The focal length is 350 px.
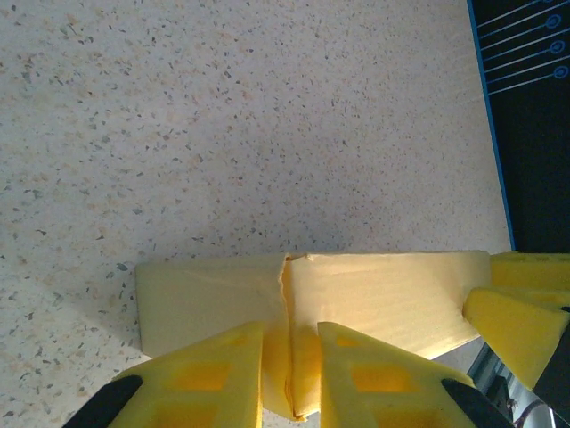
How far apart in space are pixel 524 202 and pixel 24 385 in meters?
0.686

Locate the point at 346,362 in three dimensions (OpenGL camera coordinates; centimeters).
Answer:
(1.2, -2.9, -6.8)

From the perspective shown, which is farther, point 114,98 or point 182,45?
point 182,45

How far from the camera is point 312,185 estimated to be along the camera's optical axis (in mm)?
248

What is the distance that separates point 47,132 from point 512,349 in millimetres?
210

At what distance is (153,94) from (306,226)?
126 mm

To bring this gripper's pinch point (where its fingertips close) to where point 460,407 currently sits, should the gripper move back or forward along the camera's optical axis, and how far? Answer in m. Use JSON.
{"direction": "back", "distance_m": 0.039}

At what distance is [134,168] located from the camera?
6.44 inches

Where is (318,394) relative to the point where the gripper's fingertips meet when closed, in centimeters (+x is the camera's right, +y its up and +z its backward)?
(0.8, -1.5, 0.0)

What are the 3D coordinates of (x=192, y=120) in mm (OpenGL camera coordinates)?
(-50, 50, -187)

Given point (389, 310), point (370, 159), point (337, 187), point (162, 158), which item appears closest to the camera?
point (389, 310)

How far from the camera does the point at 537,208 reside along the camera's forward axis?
0.573m

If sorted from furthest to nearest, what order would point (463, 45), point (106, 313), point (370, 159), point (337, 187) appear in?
point (463, 45) > point (370, 159) > point (337, 187) > point (106, 313)

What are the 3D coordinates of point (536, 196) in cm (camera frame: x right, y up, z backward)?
(41.8, 2.8, -57.0)

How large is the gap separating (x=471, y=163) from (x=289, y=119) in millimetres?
348

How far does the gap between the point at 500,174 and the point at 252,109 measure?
0.523 meters

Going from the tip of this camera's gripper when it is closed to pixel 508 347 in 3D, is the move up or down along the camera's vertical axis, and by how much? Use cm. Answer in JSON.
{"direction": "down", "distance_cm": 2.1}

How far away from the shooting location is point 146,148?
16.8cm

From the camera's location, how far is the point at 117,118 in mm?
160

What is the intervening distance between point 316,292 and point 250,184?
0.403ft

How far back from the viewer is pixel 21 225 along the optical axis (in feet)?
0.435

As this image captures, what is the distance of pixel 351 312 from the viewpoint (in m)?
0.108

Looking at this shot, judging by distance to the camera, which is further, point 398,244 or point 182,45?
point 398,244

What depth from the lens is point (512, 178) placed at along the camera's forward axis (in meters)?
0.588

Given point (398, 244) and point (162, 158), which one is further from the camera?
point (398, 244)

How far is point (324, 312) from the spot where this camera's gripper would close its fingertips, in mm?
13

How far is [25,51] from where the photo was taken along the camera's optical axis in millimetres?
138
